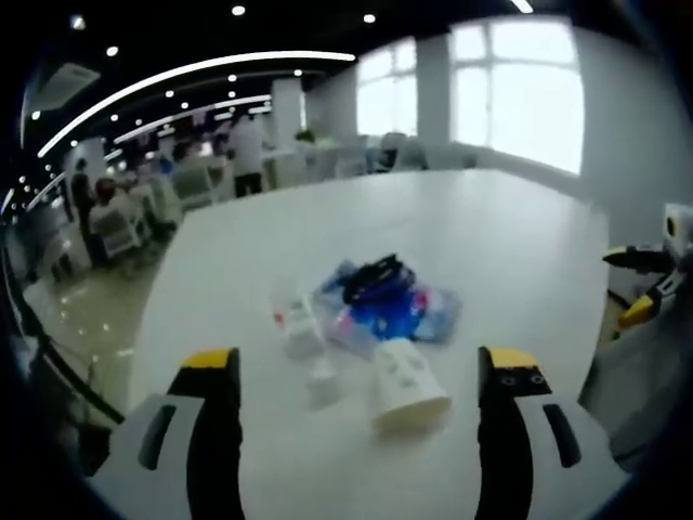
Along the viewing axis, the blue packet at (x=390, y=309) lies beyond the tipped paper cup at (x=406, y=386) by 13.2 cm.
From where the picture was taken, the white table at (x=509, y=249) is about 48.6 cm away.
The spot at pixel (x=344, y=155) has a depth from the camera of 245.4 cm.
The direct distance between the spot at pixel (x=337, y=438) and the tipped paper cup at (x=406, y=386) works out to 9.3 cm.
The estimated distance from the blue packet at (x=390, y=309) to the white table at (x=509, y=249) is 39.5 cm.
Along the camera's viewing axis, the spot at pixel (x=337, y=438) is 17.4 cm out.
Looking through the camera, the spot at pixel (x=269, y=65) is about 355.0 cm away.
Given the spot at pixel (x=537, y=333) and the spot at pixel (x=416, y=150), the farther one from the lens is the spot at pixel (x=416, y=150).
